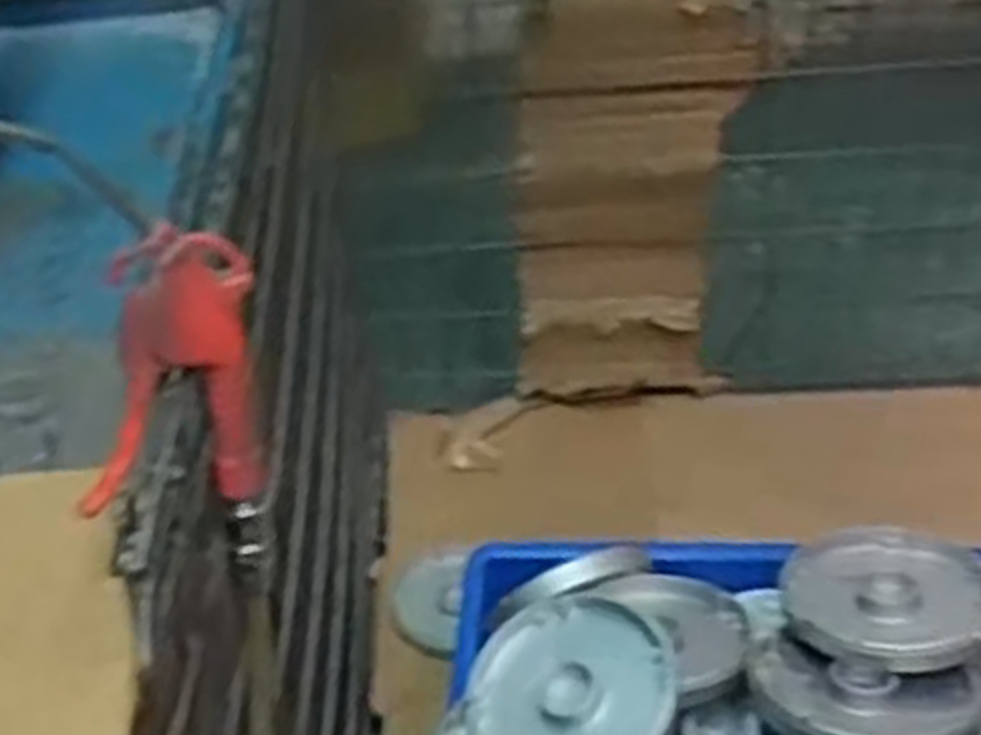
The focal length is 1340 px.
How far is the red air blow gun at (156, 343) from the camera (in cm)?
57.3
